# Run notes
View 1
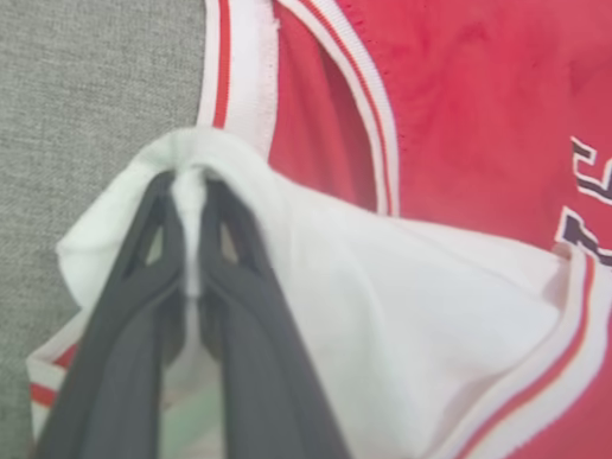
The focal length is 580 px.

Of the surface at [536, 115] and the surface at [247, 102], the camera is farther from the surface at [536, 115].
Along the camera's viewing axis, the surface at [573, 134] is 234 mm out.
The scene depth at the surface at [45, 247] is 134 mm.
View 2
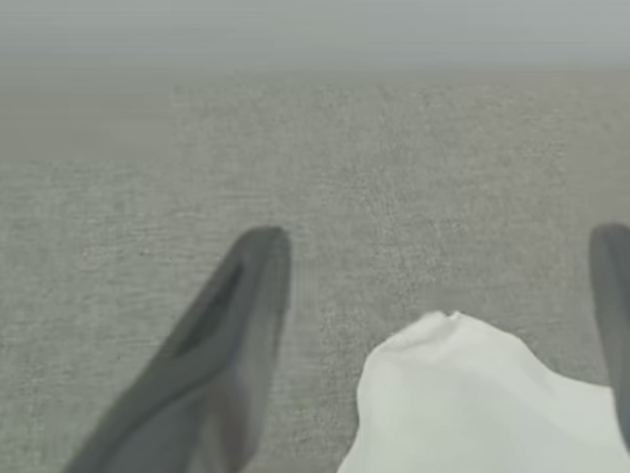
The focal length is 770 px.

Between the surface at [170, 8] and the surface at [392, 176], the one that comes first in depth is the surface at [392, 176].
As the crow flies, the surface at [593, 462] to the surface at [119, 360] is 141 mm.
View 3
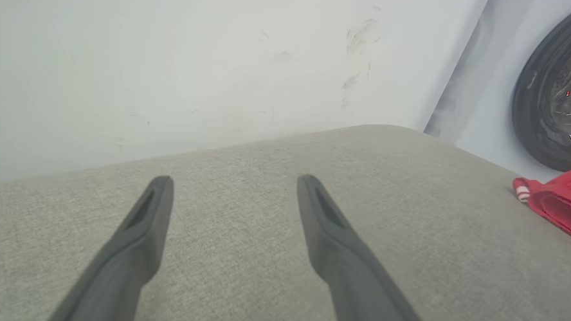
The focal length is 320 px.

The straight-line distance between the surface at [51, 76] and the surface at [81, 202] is 198 mm.
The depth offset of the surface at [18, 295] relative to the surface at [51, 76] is -184 mm.
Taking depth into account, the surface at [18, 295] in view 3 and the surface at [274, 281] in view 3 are 131 mm apart.
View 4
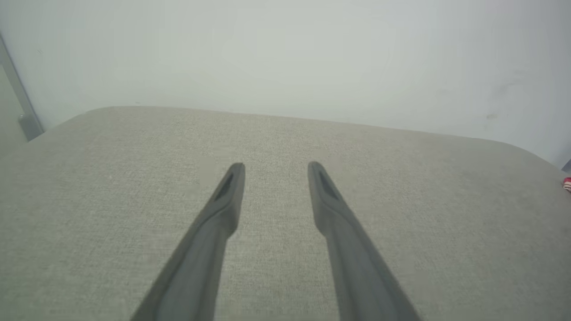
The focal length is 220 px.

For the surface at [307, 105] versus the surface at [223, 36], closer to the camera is the surface at [223, 36].
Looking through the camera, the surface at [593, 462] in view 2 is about 215 mm away.
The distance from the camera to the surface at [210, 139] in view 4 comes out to 366 mm.
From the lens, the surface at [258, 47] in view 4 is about 579 mm away.
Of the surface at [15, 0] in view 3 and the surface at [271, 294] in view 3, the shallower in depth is the surface at [271, 294] in view 3.
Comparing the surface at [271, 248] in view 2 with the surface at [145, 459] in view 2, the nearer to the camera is the surface at [145, 459] in view 2.
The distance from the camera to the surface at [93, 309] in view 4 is 154 mm.
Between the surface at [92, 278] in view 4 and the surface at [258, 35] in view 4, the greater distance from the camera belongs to the surface at [258, 35] in view 4.
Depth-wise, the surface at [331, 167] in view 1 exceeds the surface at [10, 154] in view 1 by 37 mm.
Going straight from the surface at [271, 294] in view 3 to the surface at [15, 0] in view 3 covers 356 mm.
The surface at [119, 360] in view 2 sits 238 mm from the camera.
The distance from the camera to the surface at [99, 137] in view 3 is 386 mm.
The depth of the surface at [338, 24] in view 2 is 476 mm.
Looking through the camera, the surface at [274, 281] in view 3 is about 183 mm away.
